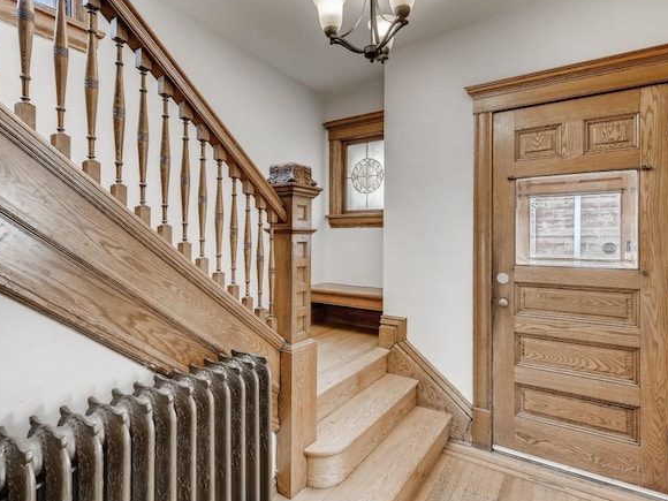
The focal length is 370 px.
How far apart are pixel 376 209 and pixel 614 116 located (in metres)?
1.89

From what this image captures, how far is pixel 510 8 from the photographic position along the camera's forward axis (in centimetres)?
224

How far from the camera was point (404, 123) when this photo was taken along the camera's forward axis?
269cm

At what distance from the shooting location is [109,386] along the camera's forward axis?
46.6 inches

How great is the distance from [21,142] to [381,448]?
2096 mm

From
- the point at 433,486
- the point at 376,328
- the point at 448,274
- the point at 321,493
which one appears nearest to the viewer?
the point at 321,493

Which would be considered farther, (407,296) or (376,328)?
(376,328)

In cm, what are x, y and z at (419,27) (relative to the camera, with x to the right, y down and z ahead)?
(58, -151, 243)

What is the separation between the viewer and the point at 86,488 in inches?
37.0

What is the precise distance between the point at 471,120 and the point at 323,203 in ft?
5.60

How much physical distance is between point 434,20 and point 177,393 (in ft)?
8.41

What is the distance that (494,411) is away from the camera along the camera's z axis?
7.74ft

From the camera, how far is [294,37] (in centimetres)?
266

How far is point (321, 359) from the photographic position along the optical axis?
2564 mm

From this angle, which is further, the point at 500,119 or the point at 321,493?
the point at 500,119

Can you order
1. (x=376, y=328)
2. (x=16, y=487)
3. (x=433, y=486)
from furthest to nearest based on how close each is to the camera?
(x=376, y=328), (x=433, y=486), (x=16, y=487)

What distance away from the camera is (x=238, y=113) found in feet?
9.21

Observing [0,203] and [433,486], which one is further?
[433,486]

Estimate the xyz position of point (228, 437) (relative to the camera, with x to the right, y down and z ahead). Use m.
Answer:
(-0.37, 0.66, 1.31)

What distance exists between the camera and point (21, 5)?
95 centimetres

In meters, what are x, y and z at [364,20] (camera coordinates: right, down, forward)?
(0.20, -1.54, 2.40)

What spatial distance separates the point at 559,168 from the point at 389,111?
1239 mm

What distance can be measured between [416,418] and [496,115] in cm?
203
